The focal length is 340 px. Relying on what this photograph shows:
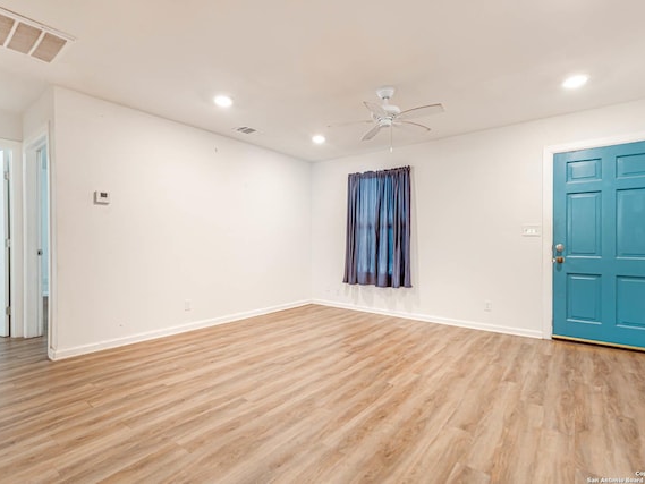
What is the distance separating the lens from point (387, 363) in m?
3.34

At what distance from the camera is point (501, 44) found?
2628 mm

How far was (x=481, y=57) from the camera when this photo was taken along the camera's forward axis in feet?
9.23

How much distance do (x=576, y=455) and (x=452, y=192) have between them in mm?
3635

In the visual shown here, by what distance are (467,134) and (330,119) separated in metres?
2.01

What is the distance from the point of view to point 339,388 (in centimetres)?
277

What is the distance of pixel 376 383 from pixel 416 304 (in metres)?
2.60

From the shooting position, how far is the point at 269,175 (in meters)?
5.69

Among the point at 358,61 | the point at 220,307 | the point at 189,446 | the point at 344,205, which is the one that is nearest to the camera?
the point at 189,446

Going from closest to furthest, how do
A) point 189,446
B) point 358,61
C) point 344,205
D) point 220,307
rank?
point 189,446 → point 358,61 → point 220,307 → point 344,205

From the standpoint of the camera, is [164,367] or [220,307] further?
[220,307]

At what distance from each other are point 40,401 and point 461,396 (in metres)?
3.16

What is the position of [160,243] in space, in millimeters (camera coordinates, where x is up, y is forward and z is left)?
(-14, 4201, 2012)

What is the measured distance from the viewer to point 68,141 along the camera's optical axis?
345 centimetres

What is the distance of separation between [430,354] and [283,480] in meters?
2.35

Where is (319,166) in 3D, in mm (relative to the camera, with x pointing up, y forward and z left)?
(1447, 6465, 65)

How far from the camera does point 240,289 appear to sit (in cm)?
520

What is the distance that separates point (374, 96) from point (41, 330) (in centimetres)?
496

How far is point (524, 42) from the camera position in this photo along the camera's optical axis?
8.53ft

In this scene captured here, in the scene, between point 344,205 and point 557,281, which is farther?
point 344,205

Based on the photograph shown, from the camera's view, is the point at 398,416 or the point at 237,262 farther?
the point at 237,262

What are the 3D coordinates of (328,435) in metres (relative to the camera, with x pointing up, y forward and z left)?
(-1.19, 2.09, -0.03)

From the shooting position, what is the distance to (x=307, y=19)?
2347 millimetres
